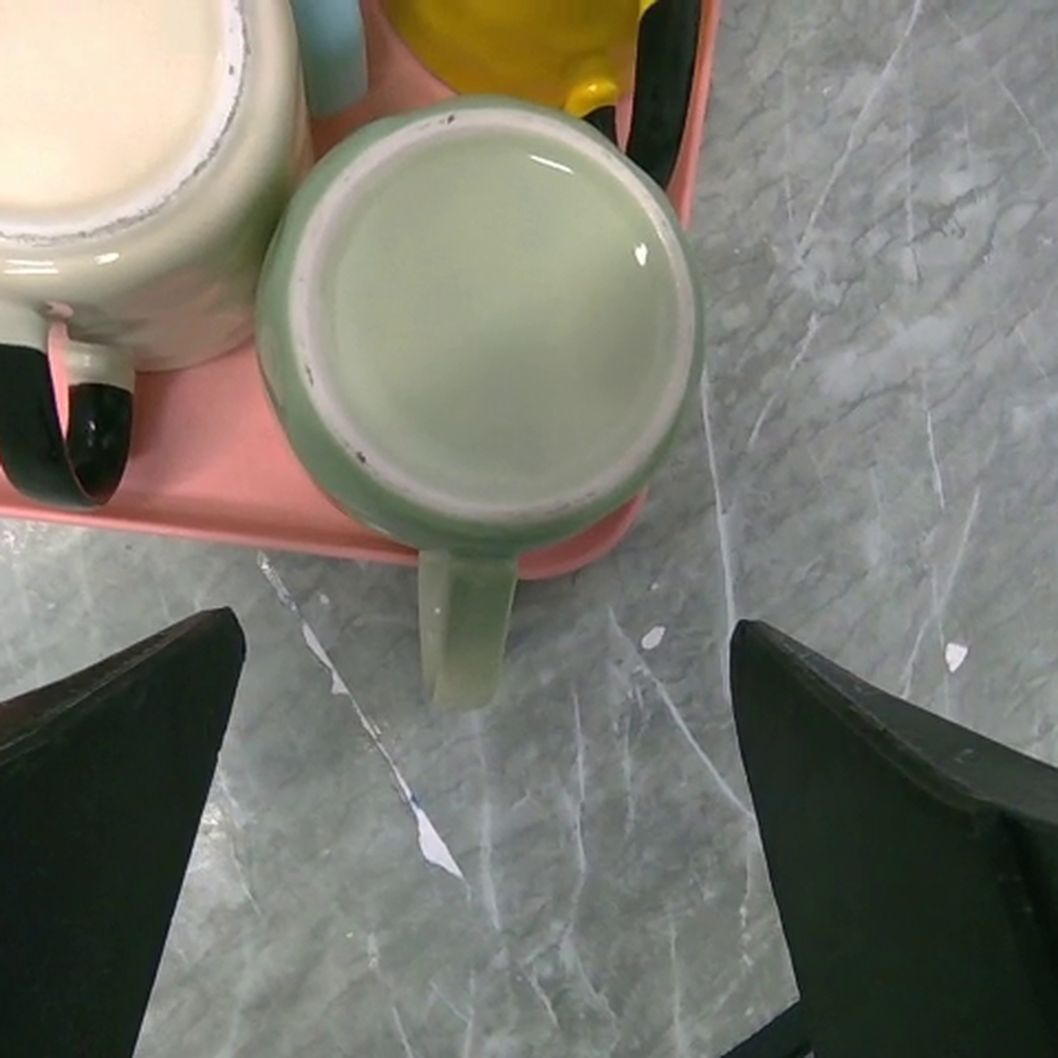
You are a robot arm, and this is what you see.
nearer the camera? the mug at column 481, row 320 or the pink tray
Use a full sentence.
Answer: The mug at column 481, row 320 and the pink tray differ in depth, and the closer of them is the mug.
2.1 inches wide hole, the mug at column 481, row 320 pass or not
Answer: No
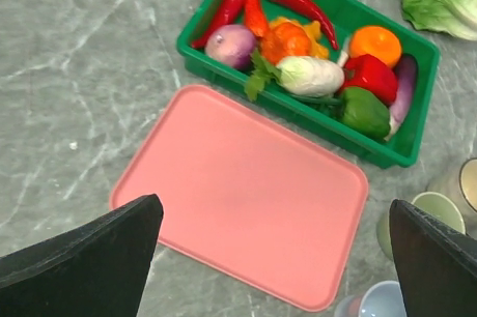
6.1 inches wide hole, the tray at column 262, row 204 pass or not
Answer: No
